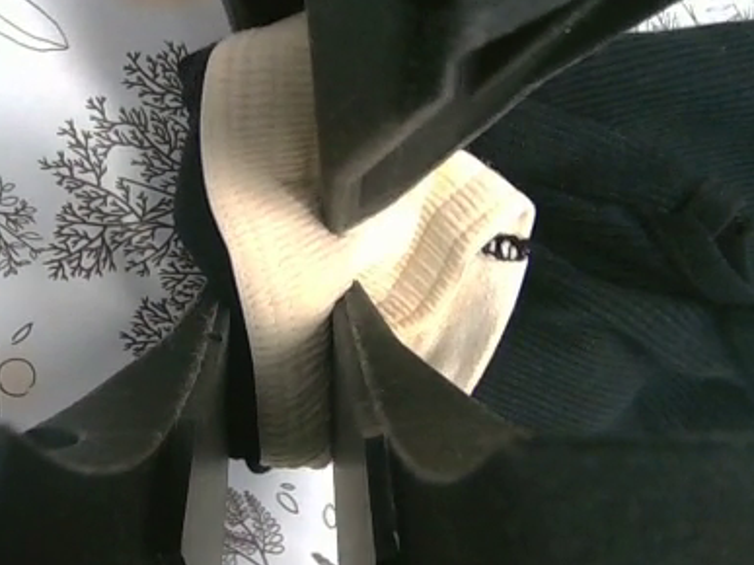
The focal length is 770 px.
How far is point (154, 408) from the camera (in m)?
0.085
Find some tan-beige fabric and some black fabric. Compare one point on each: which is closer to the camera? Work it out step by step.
Tan-beige fabric: pixel (443, 297), depth ~ 13.9 cm
Black fabric: pixel (716, 172), depth ~ 16.8 cm
Comparison: 13.9 < 16.8
Closer to the camera: tan-beige fabric
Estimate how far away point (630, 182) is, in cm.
15.8
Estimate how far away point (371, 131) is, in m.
0.085
